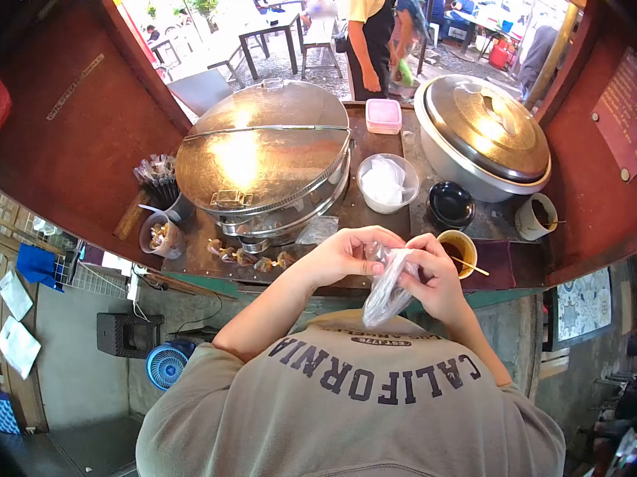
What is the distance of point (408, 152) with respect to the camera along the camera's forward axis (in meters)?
0.64

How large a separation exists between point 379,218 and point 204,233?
468 millimetres

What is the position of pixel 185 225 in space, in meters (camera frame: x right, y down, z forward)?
(-0.396, -0.043, 0.655)

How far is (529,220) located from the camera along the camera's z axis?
1.498 feet

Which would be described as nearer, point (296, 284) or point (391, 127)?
point (296, 284)

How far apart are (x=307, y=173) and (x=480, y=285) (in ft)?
1.54

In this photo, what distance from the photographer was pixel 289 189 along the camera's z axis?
41.6 cm

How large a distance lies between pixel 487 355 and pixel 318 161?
436 mm

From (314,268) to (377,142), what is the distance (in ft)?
1.73

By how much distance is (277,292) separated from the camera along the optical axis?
0.33 metres

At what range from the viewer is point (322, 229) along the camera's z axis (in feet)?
1.50

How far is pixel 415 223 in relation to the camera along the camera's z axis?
57.6 centimetres

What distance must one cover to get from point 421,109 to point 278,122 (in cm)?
34.1

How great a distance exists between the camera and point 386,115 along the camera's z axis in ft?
2.14

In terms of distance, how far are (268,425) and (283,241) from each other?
457 mm

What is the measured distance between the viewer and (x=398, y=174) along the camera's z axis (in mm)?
534

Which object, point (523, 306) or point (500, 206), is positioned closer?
point (500, 206)

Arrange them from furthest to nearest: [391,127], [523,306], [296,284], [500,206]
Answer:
[523,306], [391,127], [500,206], [296,284]

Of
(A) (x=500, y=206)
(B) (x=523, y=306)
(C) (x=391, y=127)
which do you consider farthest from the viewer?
(B) (x=523, y=306)

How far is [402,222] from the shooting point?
0.58 meters

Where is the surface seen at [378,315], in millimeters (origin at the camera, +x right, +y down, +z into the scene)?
(75, 95, 288)

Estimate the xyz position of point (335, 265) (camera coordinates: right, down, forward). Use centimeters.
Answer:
(2.2, 3.5, 31.2)

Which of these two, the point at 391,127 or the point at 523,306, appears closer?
the point at 391,127
